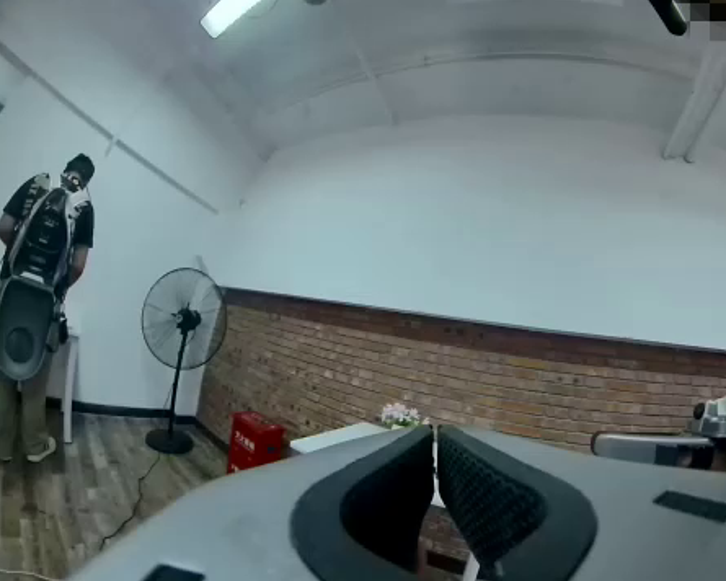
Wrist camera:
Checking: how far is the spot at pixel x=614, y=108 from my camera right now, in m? Roughly 0.983m.
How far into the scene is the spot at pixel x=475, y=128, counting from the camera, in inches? Roughly 63.2in.
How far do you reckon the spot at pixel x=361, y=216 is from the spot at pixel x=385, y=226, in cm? Roughly 24.2cm.
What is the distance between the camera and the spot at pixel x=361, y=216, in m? Roughly 1.775m.
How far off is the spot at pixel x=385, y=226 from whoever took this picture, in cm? Roughly 163.0cm.
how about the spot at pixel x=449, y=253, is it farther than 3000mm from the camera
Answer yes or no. No.
